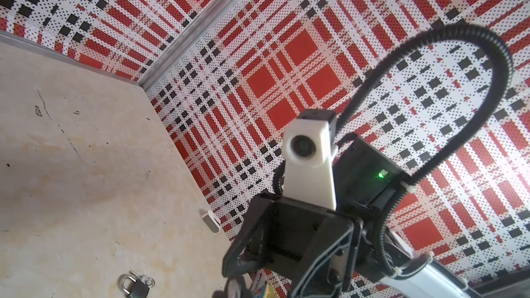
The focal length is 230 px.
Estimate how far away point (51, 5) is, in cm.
48.5
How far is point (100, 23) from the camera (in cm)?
57.4
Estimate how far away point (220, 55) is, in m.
0.744
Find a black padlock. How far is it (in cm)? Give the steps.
Pixel: (138, 292)
Endpoints: (121, 280), (145, 297)
Size in the image = sqrt((145 - 121)^2 + (297 - 280)^2) = 29 px
Actual size: about 4.9 cm
Depth = focal length * actual size / size in the image = 230 * 4.9 / 29 = 38.9 cm
